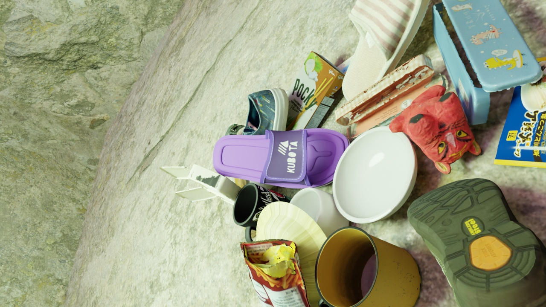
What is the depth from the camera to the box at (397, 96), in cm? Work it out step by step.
Opposite edges: (337, 122), (431, 61)
Actual size parallel to the image plane ≈ 17.9 cm
Size in the image = √((431 − 337)² + (122 − 61)²) = 112 px
Focal length ≈ 390 px
Distance from the camera = focal length × actual size ÷ size in the image = 390 × 17.9 ÷ 112 = 62.3 cm
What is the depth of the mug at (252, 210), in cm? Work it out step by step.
Opposite edges: (287, 197), (246, 241)
Actual size parallel to the image plane ≈ 11.4 cm
Size in the image = √((287 − 246)² + (241 − 197)²) = 60 px
Distance from the camera = focal length × actual size ÷ size in the image = 390 × 11.4 ÷ 60 = 74.1 cm
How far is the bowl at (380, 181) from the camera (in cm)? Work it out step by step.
Opposite edges: (375, 127), (374, 222)
Actual size parallel to the image plane ≈ 14.1 cm
Size in the image = √((375 − 374)² + (222 − 127)²) = 95 px
Distance from the camera = focal length × actual size ÷ size in the image = 390 × 14.1 ÷ 95 = 57.9 cm
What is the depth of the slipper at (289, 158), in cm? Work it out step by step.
Opposite edges: (213, 152), (348, 146)
Actual size parallel to the image plane ≈ 24.0 cm
Size in the image = √((348 − 213)² + (152 − 146)²) = 135 px
Distance from the camera = focal length × actual size ÷ size in the image = 390 × 24.0 ÷ 135 = 69.3 cm
